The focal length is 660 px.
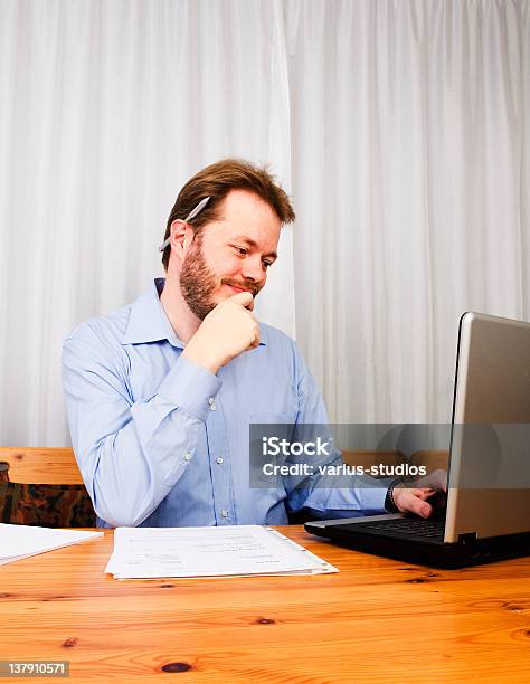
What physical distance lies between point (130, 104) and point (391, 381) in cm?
115

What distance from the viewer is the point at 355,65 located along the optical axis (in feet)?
6.95

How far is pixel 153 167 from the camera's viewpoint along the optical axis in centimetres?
193

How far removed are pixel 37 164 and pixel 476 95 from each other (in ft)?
4.73

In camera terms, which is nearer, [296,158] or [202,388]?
[202,388]

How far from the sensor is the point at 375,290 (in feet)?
6.83

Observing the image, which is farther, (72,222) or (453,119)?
(453,119)

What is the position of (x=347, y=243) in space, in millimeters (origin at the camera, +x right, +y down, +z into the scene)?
(257, -310, 2074)

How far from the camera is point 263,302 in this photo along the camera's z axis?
197cm

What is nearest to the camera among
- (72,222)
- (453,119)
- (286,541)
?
(286,541)

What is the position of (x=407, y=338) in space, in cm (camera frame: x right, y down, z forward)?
(45, -1, 210)

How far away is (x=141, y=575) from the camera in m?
0.67

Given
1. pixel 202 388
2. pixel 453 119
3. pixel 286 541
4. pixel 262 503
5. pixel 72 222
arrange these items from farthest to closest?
1. pixel 453 119
2. pixel 72 222
3. pixel 262 503
4. pixel 202 388
5. pixel 286 541

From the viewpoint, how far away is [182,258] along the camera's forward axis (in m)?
1.51

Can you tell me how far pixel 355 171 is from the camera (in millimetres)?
2094

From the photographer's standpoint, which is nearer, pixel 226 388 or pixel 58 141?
pixel 226 388

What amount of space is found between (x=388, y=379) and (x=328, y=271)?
0.39 m

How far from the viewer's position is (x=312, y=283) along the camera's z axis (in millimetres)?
2035

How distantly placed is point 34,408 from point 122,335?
1.90ft

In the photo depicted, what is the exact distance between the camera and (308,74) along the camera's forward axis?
208 centimetres

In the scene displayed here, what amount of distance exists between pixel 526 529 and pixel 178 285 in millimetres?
933

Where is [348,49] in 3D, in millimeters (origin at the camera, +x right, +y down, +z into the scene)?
(266, -933, 2113)

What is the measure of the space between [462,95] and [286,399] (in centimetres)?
133
